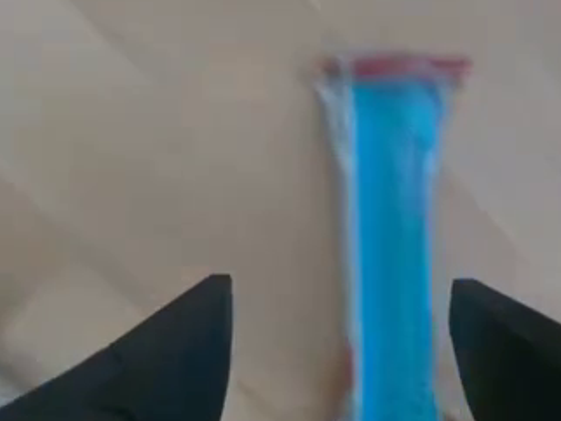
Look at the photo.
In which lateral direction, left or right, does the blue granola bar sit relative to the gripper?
right
